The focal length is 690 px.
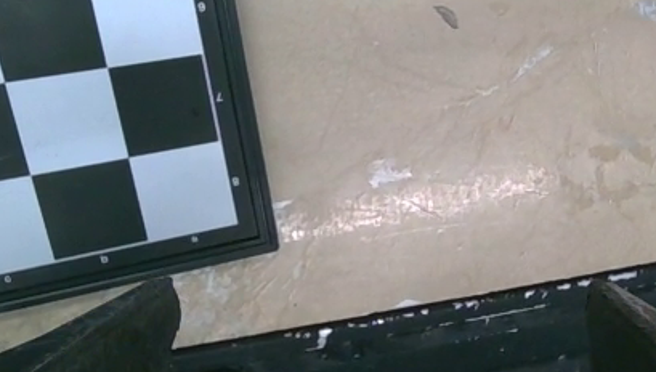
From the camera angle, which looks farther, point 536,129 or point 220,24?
point 536,129

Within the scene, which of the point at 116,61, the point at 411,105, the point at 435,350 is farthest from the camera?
the point at 435,350

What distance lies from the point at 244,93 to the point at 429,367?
0.168 m

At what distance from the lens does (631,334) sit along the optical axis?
11.2cm

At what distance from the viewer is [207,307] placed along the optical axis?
32.4cm

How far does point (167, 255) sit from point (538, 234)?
0.183m

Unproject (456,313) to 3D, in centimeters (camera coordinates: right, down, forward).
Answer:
(6.6, 6.5, 34.8)

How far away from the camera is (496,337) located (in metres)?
0.355

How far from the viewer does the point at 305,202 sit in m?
0.322

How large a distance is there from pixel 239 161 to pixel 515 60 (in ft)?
0.462

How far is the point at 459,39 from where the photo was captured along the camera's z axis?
1.046 feet

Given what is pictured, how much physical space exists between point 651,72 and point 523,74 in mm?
75

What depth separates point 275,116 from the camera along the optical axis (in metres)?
0.310

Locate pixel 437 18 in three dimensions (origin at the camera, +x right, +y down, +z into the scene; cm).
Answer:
(5.1, -7.7, 31.4)

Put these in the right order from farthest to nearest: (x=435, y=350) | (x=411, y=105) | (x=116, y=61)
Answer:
(x=435, y=350) > (x=411, y=105) > (x=116, y=61)

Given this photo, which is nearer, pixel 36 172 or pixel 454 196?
pixel 36 172

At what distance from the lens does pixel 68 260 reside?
0.287 meters

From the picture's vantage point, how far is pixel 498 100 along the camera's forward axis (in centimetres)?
32.9

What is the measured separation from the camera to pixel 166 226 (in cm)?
29.2

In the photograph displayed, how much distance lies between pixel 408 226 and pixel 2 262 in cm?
17.2

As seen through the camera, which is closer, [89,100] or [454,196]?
[89,100]

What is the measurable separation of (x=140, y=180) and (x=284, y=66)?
0.254 feet

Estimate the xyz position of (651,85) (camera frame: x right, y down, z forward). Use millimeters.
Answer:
(171, -53, 344)
